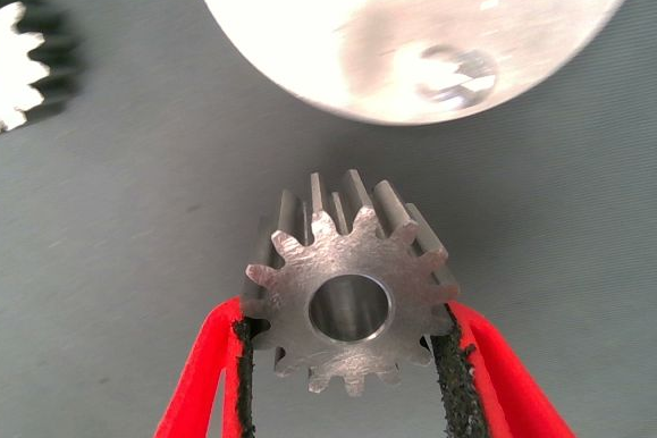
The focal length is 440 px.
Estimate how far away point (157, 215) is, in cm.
15.6
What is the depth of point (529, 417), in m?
0.068
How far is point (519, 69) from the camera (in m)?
0.128
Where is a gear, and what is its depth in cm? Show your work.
Location: (360, 312)
Edges: (285, 191), (399, 380)
Size in the image = √((399 − 285)² + (380 − 191)²) = 221 px
True size ≈ 4.8 cm
Depth = focal length × true size ÷ size in the image = 440 × 4.8 ÷ 221 = 9.6 cm
